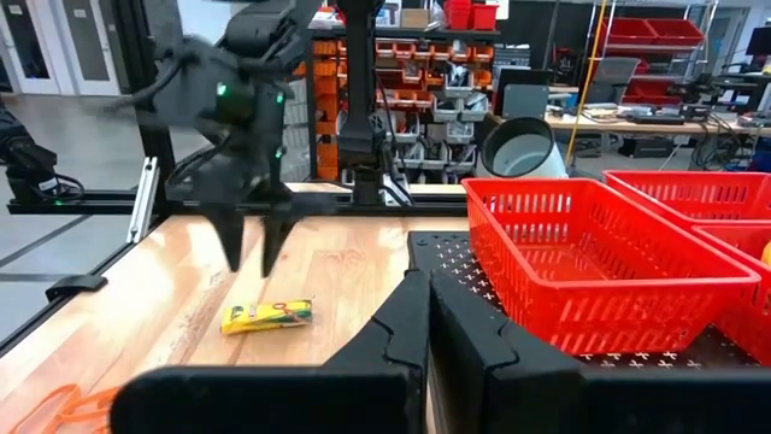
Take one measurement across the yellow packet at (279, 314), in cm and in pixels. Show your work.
True span ≈ 9.5 cm
Opposite edges: (222, 320), (311, 311)
Apparent span = √((311 − 222)² + (320 − 311)²) = 89 px
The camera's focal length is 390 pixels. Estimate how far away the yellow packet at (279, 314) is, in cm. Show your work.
Depth = focal length × true span ÷ apparent span = 390 × 9.5 ÷ 89 = 41.6 cm
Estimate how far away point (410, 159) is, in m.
2.30
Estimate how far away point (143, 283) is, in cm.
50.6
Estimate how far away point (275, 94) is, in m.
0.40
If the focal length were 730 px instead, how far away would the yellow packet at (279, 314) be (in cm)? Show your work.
Depth = focal length × true span ÷ apparent span = 730 × 9.5 ÷ 89 = 77.9 cm
